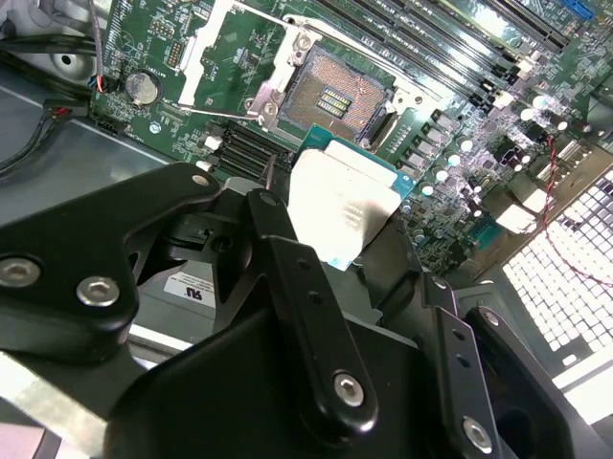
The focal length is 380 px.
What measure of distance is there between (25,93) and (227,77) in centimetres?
13.7

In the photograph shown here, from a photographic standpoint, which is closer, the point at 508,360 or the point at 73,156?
the point at 508,360

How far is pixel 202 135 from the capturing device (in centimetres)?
26.4

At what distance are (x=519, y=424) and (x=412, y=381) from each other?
3.3 centimetres

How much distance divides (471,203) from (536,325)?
97 mm

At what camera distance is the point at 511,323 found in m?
0.243

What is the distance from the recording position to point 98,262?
0.067 meters

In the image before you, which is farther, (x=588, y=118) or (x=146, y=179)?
(x=588, y=118)

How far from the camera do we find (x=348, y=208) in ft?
0.483

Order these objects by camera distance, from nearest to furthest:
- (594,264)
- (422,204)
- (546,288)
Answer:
1. (594,264)
2. (546,288)
3. (422,204)

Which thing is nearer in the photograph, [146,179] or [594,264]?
[146,179]

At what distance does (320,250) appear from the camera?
158 millimetres

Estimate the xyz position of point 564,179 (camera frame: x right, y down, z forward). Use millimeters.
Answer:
(177, -33, 257)

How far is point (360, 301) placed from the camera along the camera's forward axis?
0.272 metres

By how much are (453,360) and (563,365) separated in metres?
0.173

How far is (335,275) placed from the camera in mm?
280

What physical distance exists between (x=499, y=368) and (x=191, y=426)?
0.281ft

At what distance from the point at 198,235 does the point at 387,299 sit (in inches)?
2.68

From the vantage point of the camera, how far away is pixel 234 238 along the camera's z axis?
0.108m

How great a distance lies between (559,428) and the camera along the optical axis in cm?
8.3

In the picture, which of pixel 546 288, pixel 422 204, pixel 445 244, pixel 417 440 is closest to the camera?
pixel 417 440

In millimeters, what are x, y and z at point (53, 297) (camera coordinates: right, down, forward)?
(-39, 11, 58)

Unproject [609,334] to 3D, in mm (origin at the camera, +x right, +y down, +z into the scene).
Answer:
(158, 56, 195)
